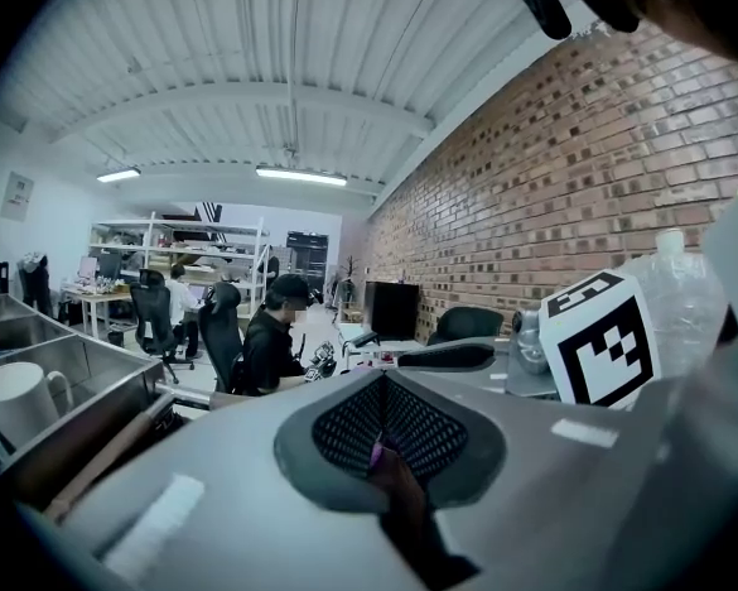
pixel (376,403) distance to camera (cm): 9.8
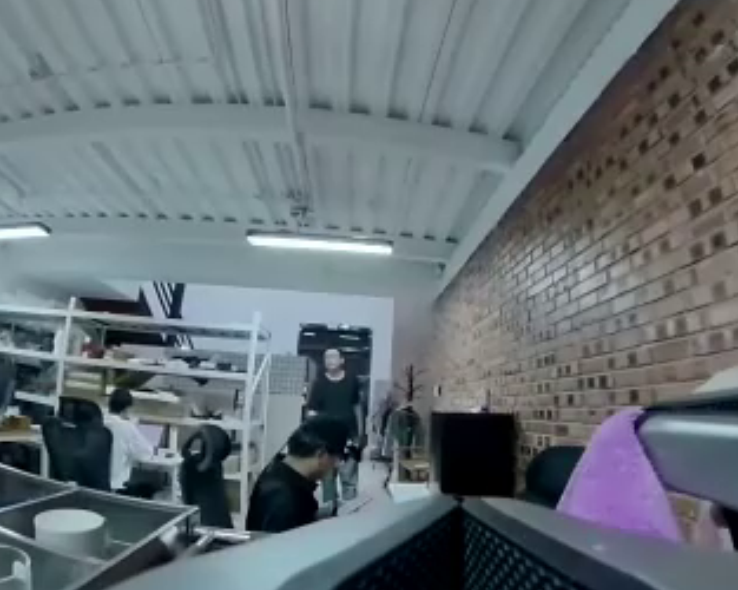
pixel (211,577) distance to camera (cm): 6.3
